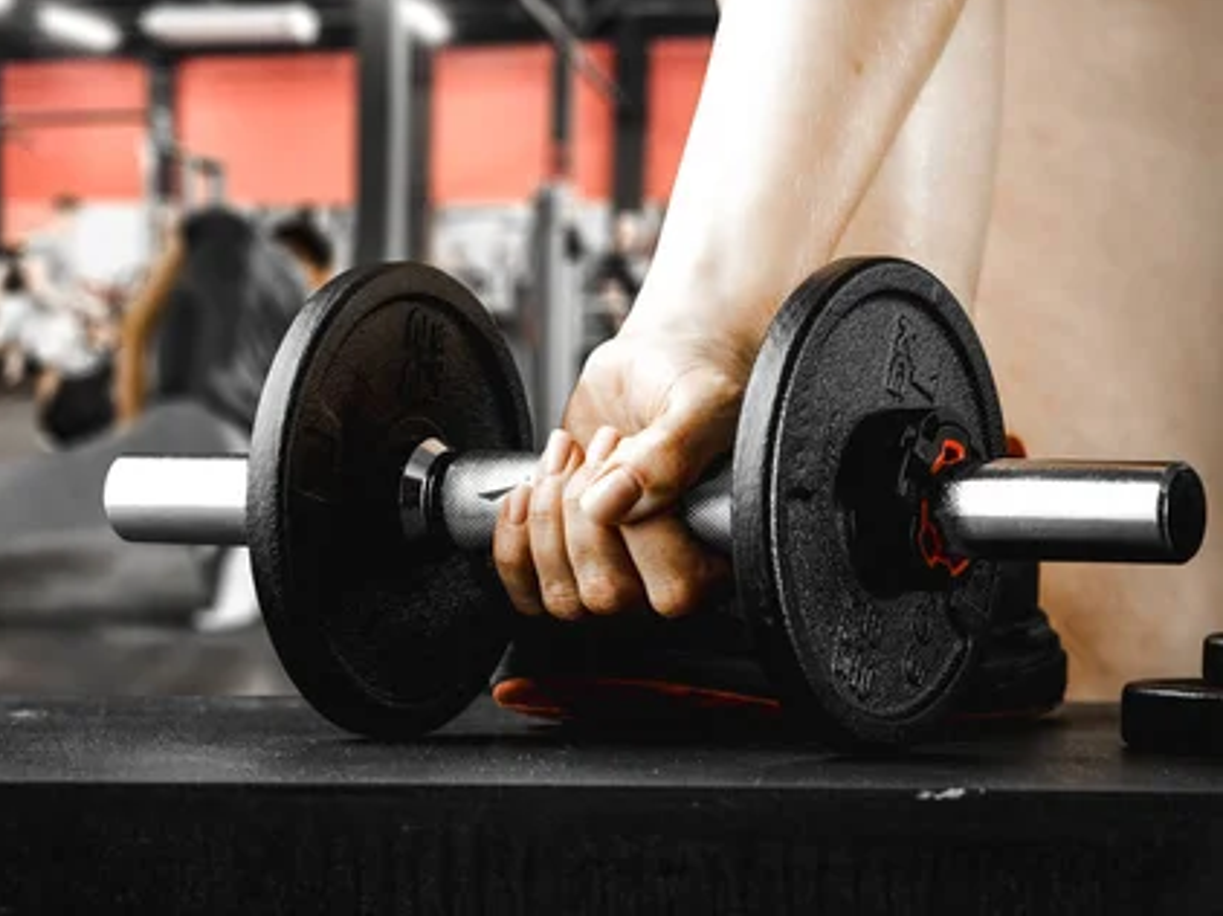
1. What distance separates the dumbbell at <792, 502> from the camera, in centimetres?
approximately 78.3 centimetres
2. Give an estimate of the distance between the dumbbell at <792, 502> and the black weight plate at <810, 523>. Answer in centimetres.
approximately 1.1 centimetres
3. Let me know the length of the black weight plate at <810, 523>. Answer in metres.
approximately 0.162 metres
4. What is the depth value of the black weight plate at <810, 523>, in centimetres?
approximately 78.8 centimetres
